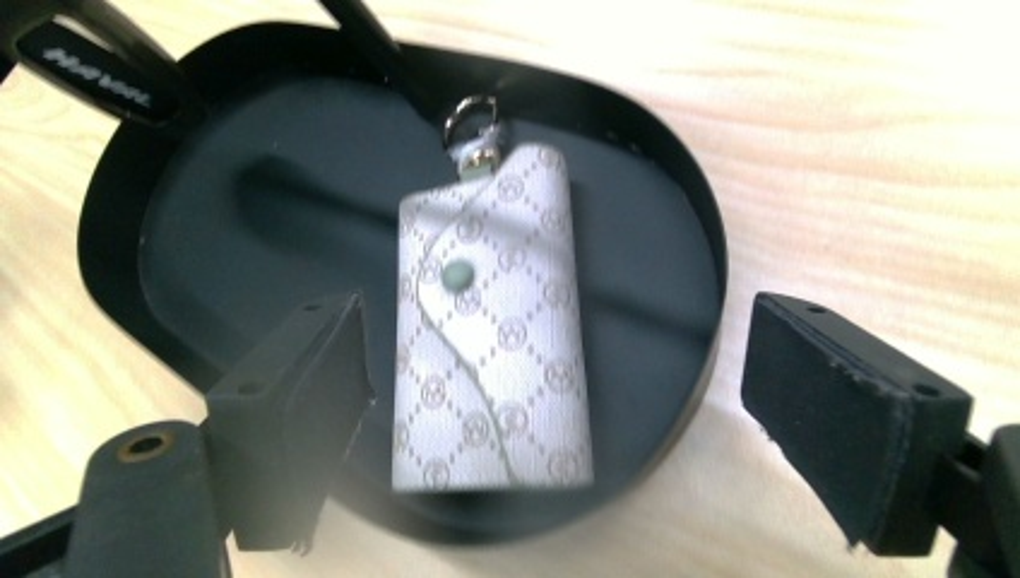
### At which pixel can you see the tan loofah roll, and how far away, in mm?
tan loofah roll not found

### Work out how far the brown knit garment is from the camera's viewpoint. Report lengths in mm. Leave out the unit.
brown knit garment not found

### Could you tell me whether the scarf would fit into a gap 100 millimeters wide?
not visible

